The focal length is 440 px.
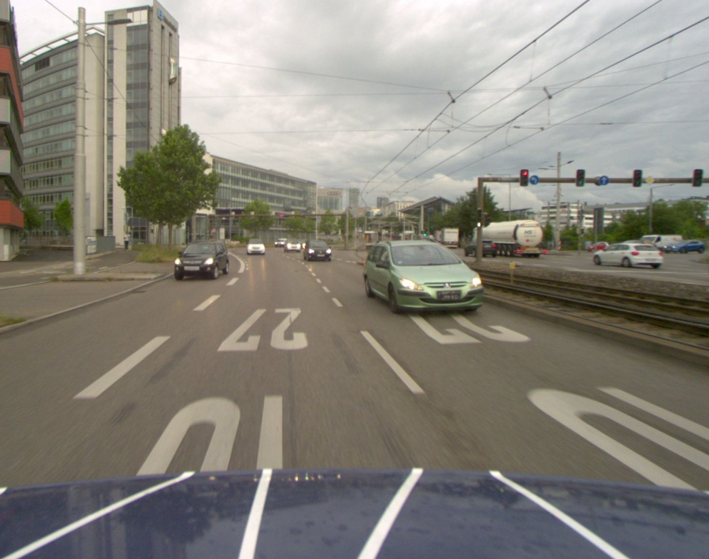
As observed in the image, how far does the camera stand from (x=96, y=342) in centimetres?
721

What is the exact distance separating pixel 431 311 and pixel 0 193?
117 ft

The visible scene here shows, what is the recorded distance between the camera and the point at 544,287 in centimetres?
1892

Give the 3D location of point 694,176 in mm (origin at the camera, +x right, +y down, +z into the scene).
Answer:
(19303, -6263, 30307)

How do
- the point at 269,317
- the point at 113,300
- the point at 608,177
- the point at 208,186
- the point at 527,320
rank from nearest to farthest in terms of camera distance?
the point at 527,320 → the point at 269,317 → the point at 113,300 → the point at 608,177 → the point at 208,186

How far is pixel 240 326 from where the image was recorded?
28.8 ft

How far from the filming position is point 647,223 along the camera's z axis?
273 feet

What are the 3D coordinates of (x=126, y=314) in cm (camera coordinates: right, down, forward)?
(-567, 88, 1013)

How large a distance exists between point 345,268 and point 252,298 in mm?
12195

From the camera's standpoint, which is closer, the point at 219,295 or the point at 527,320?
the point at 527,320

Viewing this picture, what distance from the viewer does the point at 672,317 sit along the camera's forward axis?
11.8m

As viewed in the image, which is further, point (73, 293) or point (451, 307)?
point (73, 293)

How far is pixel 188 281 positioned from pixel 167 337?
11.0m

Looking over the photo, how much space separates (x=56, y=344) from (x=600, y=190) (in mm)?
30791

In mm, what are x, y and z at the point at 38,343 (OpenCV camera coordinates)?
(-5639, 1170, 7049)

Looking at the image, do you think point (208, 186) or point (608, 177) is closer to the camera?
point (608, 177)

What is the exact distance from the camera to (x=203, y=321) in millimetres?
9416

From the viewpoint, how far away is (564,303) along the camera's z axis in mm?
13713

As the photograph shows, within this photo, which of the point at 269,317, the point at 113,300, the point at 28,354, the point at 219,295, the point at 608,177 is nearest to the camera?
the point at 28,354

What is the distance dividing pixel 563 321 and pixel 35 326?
35.2ft

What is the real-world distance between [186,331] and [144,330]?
899 millimetres

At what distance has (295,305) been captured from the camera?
11614 millimetres

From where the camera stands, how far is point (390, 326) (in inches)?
349
